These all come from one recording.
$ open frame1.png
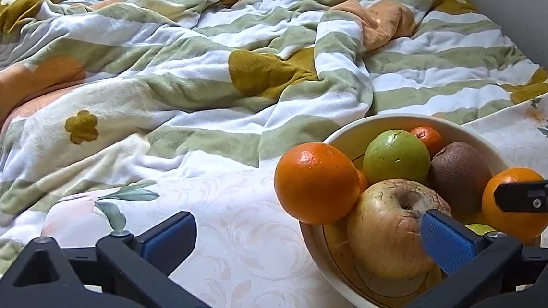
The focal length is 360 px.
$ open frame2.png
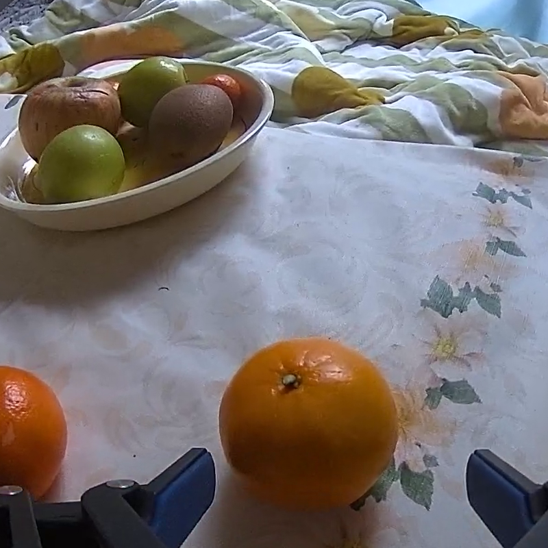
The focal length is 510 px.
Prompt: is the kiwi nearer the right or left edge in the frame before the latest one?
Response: right

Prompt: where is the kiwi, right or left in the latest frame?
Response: left

